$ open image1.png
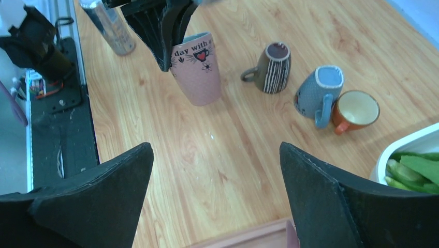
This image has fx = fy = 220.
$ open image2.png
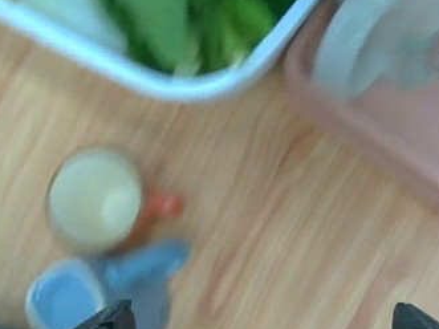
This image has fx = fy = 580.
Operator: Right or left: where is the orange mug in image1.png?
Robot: right
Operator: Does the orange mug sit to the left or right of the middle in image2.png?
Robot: left
